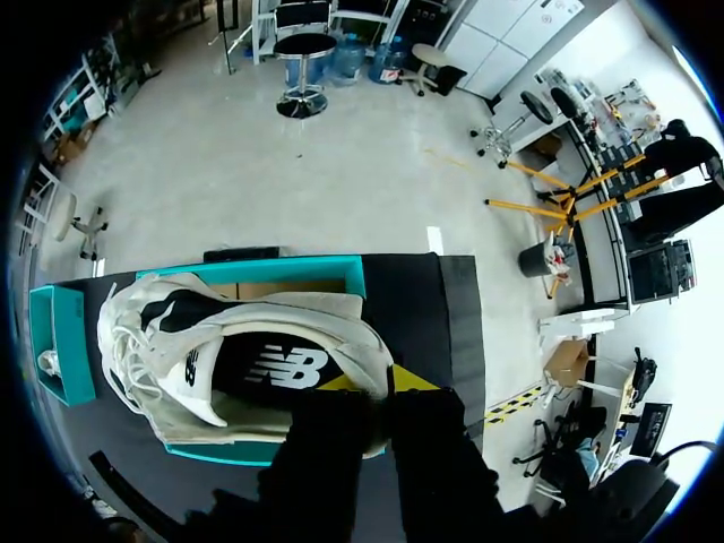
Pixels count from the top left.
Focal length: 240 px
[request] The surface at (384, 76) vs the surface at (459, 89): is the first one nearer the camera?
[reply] yes
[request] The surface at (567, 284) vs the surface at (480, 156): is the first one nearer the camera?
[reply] yes
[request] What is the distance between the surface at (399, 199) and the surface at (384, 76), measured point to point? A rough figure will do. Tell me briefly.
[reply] Roughly 1.2 m.
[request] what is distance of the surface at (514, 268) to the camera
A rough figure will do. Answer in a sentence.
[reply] It's 1.6 m away.
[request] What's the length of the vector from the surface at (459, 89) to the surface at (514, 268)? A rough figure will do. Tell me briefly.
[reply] Approximately 2.0 m.
